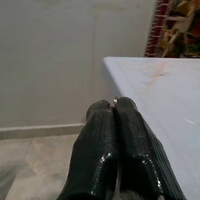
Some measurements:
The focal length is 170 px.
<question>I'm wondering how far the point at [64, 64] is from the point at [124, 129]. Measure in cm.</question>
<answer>87.4</answer>
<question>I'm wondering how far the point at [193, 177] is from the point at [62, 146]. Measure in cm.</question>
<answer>100.3</answer>
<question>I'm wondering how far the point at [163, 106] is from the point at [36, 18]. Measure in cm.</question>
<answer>77.7</answer>
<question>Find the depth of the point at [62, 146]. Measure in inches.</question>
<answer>42.8</answer>
